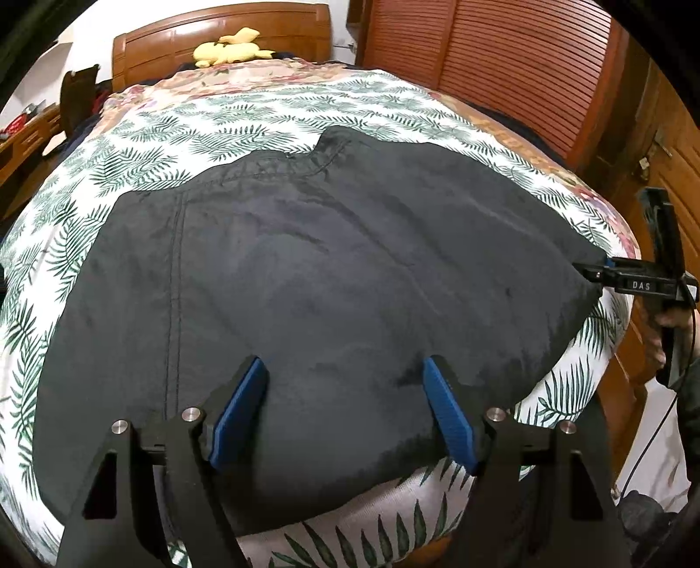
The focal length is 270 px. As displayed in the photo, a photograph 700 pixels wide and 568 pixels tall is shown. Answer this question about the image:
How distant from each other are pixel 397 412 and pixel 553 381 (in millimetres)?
161

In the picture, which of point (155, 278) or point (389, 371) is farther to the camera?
point (155, 278)

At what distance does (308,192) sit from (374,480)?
0.221 metres

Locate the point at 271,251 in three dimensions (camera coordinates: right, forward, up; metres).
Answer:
(-0.046, 0.170, 0.029)

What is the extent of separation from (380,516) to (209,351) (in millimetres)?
127

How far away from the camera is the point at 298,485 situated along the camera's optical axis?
3.40 inches

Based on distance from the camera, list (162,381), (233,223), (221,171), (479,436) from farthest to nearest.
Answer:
(221,171) > (233,223) > (162,381) > (479,436)

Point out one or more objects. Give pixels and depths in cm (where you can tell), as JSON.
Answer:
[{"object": "palm-leaf bedspread", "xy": [245, 114], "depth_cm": 47.6}, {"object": "yellow plush toy", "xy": [231, 49]}, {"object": "dark trousers", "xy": [306, 279], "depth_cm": 15.4}, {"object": "wooden headboard", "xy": [174, 42]}]

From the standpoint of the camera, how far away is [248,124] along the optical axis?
0.430 meters

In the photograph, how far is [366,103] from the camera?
56.5cm

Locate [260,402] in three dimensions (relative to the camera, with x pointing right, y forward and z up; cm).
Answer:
(-3.5, 10.4, -4.5)

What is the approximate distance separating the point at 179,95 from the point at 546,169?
1.239 metres

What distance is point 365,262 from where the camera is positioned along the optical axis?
16.8 cm

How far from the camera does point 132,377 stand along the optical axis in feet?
0.358

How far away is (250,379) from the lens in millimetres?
98

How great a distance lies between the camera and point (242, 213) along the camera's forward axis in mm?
200

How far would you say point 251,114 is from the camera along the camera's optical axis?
474 millimetres

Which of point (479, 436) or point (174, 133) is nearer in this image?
point (479, 436)
